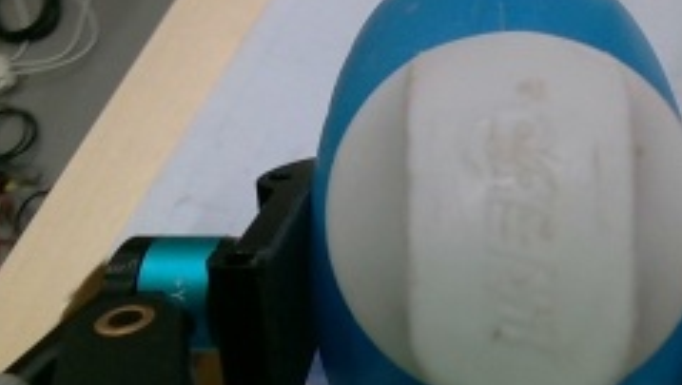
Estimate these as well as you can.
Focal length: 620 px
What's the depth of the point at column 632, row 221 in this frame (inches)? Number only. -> 2.4
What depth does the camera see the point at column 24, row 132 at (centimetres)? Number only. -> 142.3
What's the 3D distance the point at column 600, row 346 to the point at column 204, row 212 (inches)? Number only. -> 17.8
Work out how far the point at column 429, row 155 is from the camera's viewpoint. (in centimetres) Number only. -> 6.5
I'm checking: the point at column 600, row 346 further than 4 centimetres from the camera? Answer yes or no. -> Yes.
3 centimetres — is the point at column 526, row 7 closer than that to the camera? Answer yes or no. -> No.
